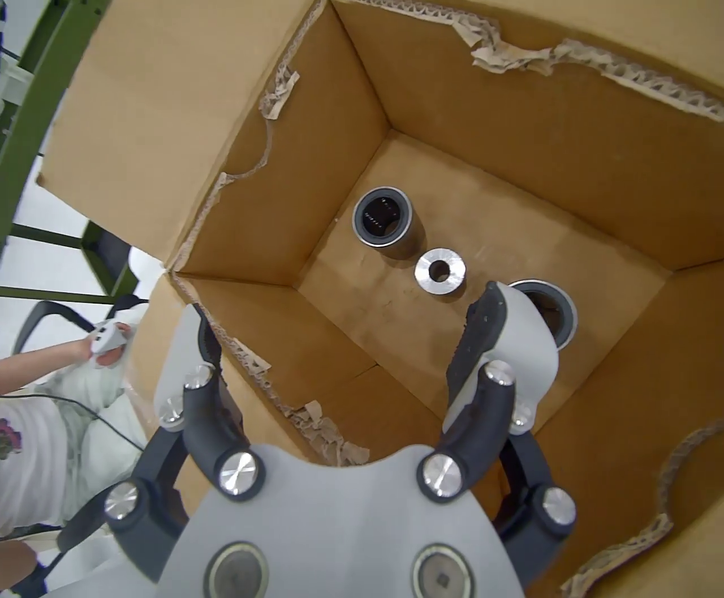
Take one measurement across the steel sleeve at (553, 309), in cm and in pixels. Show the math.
Actual size ~ 4.5 cm
Edges: (530, 279), (573, 336)
Apparent size = sqrt((573 - 530)**2 + (336 - 279)**2) = 71 px
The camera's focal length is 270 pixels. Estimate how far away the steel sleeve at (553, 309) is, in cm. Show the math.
Distance from the camera = focal length * actual size / apparent size = 270 * 4.5 / 71 = 17.1 cm
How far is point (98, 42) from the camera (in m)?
0.16
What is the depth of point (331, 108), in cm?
22.1
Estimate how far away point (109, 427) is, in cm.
52.4
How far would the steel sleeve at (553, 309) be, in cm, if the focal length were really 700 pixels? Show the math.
Distance from the camera = focal length * actual size / apparent size = 700 * 4.5 / 71 = 44.4 cm
